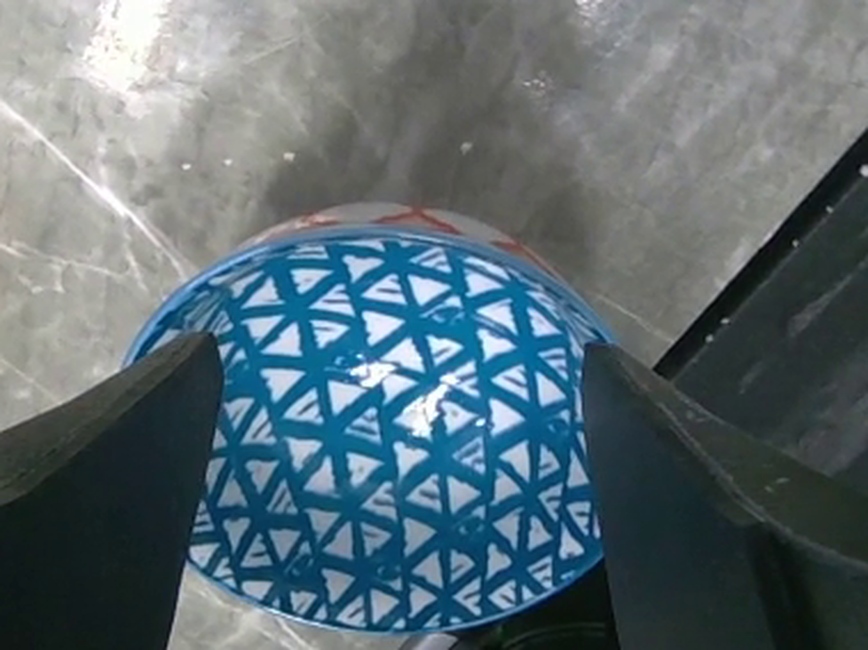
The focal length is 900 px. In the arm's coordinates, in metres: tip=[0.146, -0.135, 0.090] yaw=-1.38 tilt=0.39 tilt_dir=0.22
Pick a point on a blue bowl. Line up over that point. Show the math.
Blue bowl: pixel (399, 486)
Where the gripper would land: (418, 161)
Error right in the picture ~ -0.005 m
Error up in the picture ~ -0.089 m
Picture right, in the arm's axes = (cos(yaw), sin(yaw)) = (cos(-1.38), sin(-1.38)) = (0.190, -0.982)
Picture up, in the arm's axes = (-sin(yaw), cos(yaw)) = (0.982, 0.190)
Move = error right * picture right + error up * picture up = -0.005 * (0.190, -0.982) + (-0.089) * (0.982, 0.190) = (-0.088, -0.012) m
New position = tip + move = (0.146, -0.135) + (-0.088, -0.012) = (0.058, -0.147) m
Distance to move = sqrt((-0.088)**2 + (-0.012)**2) = 0.089 m
Lined up already (within 0.02 m)? 0.089 >= 0.02, so no
